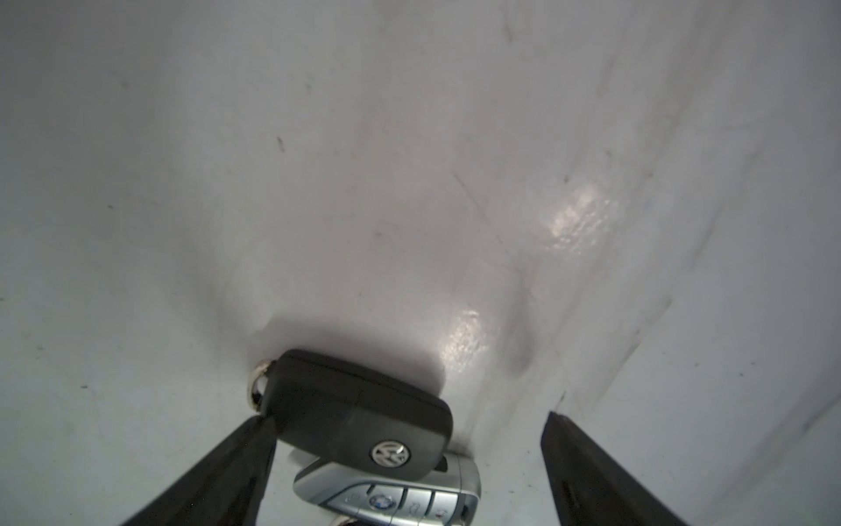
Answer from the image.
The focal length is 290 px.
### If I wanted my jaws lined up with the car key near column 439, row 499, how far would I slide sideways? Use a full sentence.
The left/right gap between the gripper fingers and the car key near column 439, row 499 measures 1cm right.

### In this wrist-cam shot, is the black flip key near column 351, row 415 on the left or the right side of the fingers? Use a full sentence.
The black flip key near column 351, row 415 lies to the gripper's left.

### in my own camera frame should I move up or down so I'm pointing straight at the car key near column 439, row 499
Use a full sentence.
Aiming the end effector at the car key near column 439, row 499 requires, in the camera image, a move down.

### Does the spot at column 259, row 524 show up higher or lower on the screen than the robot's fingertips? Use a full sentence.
In the photo, the spot at column 259, row 524 appears lower than the robot's fingertips.

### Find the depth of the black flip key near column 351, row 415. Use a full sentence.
Relative to the camera, the black flip key near column 351, row 415 sits at a depth of 9cm.

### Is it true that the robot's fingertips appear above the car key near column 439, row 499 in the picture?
Yes.

